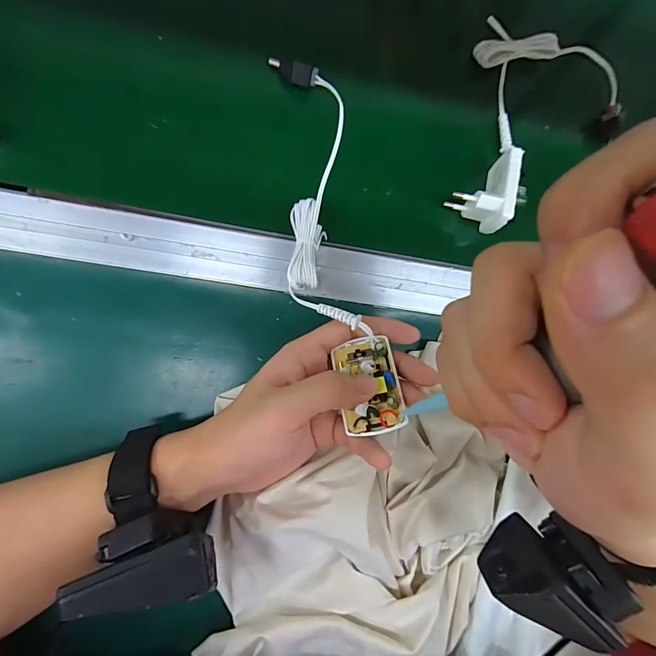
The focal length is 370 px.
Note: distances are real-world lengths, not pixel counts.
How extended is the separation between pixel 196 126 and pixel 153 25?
93mm

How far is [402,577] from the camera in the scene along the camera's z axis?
25.8cm

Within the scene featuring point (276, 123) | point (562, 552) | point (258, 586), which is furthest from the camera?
point (276, 123)

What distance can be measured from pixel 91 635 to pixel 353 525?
0.209m

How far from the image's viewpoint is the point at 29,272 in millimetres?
252

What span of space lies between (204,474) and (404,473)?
12.8 centimetres

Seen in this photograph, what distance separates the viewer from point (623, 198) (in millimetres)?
79

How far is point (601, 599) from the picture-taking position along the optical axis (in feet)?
0.453

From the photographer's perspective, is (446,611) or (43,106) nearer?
(446,611)

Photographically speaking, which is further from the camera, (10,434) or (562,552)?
(10,434)

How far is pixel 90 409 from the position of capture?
0.839 ft

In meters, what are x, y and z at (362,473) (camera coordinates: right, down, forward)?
(0.022, 0.093, 0.236)

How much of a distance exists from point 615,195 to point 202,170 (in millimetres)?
447

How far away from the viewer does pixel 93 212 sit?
10.35 inches

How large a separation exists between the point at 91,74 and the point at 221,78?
154 mm

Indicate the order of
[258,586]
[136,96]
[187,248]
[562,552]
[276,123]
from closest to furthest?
[562,552], [258,586], [187,248], [136,96], [276,123]

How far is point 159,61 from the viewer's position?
14.86 inches

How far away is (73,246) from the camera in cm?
26.0

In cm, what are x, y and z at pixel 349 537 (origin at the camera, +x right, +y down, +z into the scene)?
(1.3, 12.6, 22.1)

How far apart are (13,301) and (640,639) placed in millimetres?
460

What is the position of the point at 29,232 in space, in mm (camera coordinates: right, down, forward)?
(-207, -66, 256)

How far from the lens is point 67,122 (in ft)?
1.043

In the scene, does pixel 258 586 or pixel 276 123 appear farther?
pixel 276 123
